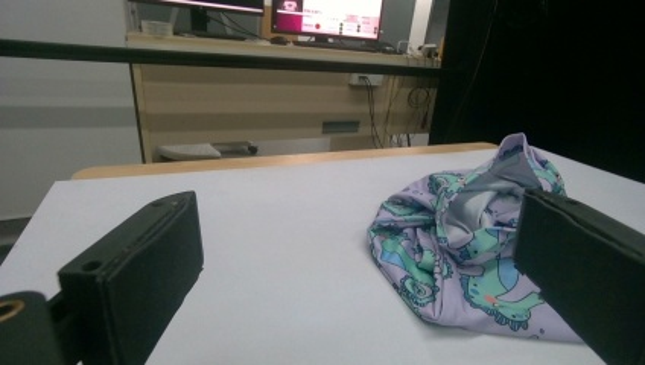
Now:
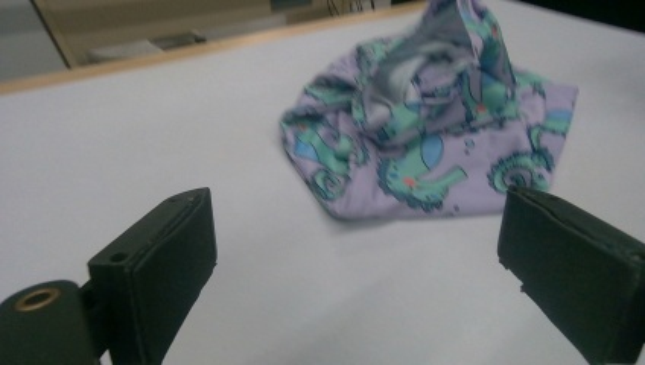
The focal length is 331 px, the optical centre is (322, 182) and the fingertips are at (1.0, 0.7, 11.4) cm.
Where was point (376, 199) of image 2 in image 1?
[466, 310]
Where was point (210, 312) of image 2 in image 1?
out of view
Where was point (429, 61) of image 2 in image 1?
[498, 196]
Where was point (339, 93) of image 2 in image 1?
[415, 212]
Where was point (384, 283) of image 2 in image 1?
out of view
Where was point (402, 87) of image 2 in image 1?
[478, 214]
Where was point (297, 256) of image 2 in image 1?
[396, 353]
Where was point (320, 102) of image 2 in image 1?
[399, 218]
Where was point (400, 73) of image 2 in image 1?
[476, 203]
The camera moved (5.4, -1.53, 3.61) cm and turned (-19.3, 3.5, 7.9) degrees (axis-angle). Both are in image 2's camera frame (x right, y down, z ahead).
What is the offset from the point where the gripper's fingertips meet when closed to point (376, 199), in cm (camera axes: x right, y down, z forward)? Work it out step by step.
In image 1: (466, 310)
Lens distortion: small
Without the rotation = (466, 310) rotated by (19.3, -3.5, -7.9) degrees = (442, 174)
Parallax in x = 442 − 376 = 66 px
Pixels from centre = 442 − 322 = 120 px
Depth = (focal length × move right − pixels from centre × move ahead) / parallax = (331 × 5.4 − 120 × 3.61) / 66 = (1787.4 − 433.2) / 66 = 1354.2 / 66 = 20.5 cm
Right of the camera = (x − centre x) × depth / focal length = (376 − 322) × 20.5 / 331 = 3.3 cm
Down from the camera = (y − centre y) × depth / focal length = (199 − 182) × 20.5 / 331 = 1.1 cm
From the fingertips = (right, down, depth) − fingertips = (3.3, 1.1, 20.5) − (1.0, 0.7, 11.4) = (2.3, 0.4, 9.1) cm
Between the fingers? no
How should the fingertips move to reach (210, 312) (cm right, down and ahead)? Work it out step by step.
In image 1: out of view, so can't triangulate
Depth ≈ 15.9 cm
Right of the camera = (x − centre x) × depth / focal length = (210 − 322) × 15.9 / 331 = -5.4 cm
Down from the camera = (y − centre y) × depth / focal length = (312 − 182) × 15.9 / 331 = 6.2 cm
From the fingertips = (right, down, depth) − fingertips = (-5.4, 6.2, 15.9) − (1.0, 0.7, 11.4) = (-6.4, 5.5, 4.5) cm
Between the fingers? no
